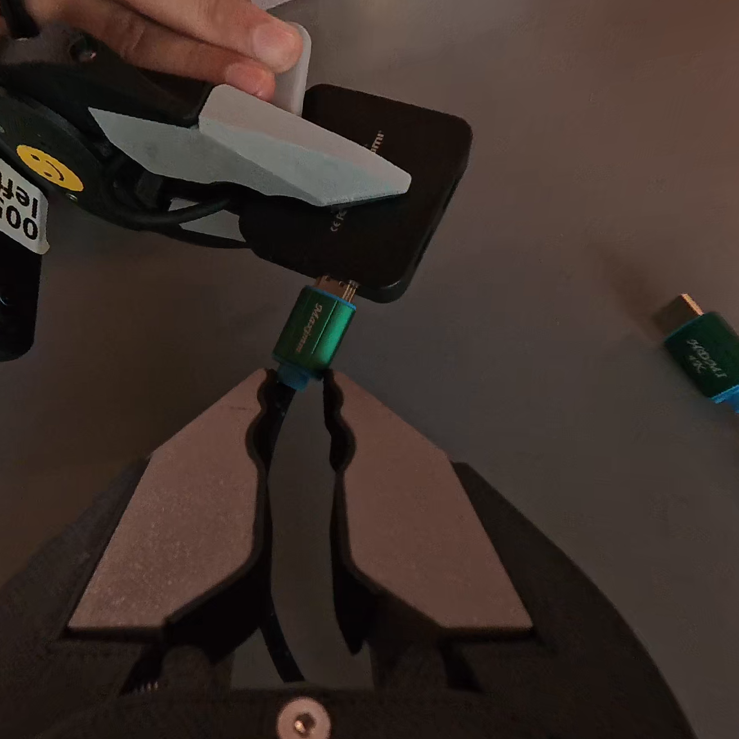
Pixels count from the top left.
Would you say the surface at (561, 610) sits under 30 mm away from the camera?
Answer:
no
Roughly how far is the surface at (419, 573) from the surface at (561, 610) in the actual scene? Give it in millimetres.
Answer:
20 mm
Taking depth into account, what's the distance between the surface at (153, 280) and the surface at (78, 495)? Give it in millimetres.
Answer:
121 mm
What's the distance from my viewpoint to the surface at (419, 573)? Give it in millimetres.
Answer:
70 mm
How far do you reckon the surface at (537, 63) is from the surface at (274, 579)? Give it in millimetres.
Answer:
272 mm
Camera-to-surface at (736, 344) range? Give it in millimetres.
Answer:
171 mm
